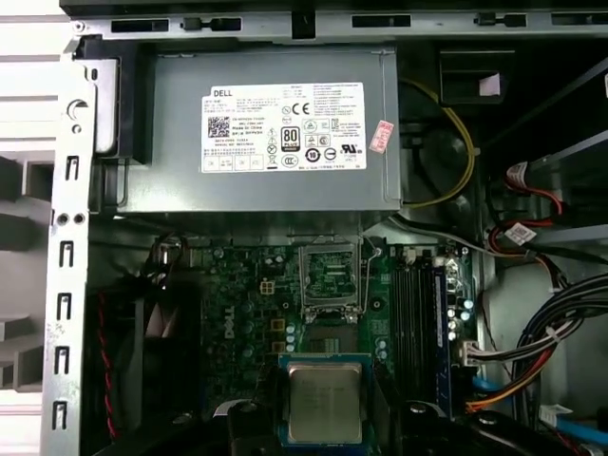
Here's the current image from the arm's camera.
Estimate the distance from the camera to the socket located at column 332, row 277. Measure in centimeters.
31 centimeters
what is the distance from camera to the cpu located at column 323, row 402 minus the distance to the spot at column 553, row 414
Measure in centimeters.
-12 centimeters
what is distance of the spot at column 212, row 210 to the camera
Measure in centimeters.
18 centimeters
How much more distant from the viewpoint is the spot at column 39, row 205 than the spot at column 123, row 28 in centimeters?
16 centimeters
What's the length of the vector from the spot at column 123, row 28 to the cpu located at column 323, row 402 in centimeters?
19 centimeters
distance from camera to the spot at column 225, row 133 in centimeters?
18 centimeters
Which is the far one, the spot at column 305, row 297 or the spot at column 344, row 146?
the spot at column 305, row 297
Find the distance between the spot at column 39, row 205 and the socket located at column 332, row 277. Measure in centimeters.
27 centimeters
